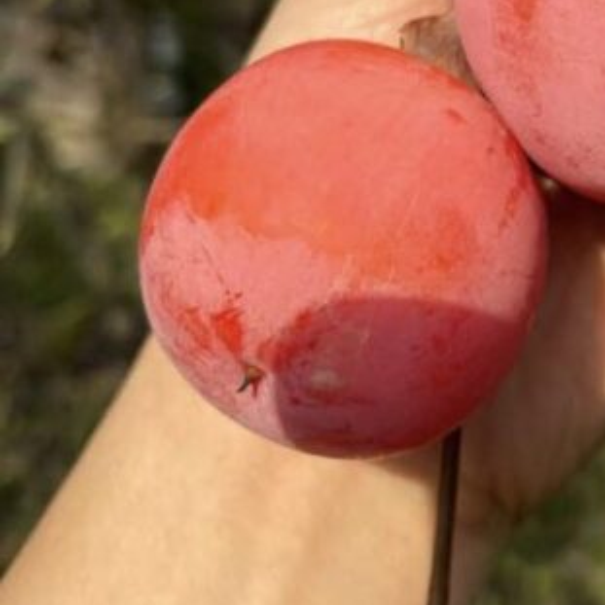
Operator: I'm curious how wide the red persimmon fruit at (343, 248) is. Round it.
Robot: 7 cm.
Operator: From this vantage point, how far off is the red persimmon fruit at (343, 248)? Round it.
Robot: 31 cm.
